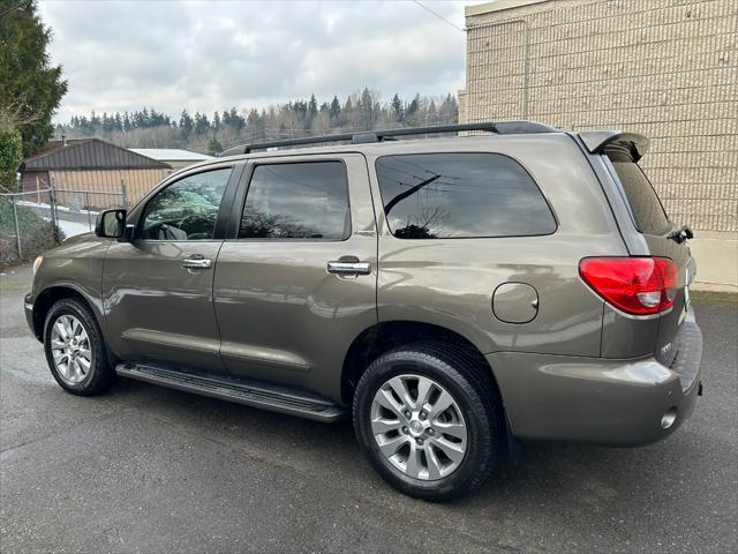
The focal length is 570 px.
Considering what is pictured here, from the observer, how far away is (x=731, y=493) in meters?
2.99

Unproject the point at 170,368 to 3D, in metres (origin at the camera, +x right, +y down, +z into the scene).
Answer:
(-1.39, 0.64, 4.02)

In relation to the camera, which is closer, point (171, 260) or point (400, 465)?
point (400, 465)

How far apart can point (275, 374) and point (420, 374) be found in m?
0.98

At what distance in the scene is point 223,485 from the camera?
3156 millimetres

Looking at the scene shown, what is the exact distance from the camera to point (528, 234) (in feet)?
8.79

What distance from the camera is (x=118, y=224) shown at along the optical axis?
13.6ft

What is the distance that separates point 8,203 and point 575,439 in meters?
13.3

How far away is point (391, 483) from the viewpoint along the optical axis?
3.05m

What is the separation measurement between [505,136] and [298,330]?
1527 millimetres

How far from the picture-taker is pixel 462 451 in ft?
9.23

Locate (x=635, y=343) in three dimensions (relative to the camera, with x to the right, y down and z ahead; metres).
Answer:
(1.15, 0.28, 2.46)

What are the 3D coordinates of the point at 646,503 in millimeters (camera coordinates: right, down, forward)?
(1408, 1151, 2916)

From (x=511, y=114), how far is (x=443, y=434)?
7083 mm

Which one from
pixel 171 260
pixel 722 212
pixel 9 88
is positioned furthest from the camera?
pixel 9 88

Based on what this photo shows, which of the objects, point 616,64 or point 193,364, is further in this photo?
point 616,64

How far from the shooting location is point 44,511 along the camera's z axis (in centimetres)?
293

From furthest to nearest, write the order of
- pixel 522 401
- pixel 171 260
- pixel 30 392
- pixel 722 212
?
pixel 722 212
pixel 30 392
pixel 171 260
pixel 522 401

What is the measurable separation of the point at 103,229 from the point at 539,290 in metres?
3.20

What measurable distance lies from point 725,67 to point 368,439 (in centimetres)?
714

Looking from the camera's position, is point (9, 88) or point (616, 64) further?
point (9, 88)

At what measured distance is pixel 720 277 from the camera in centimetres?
780

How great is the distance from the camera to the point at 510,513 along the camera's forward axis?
112 inches
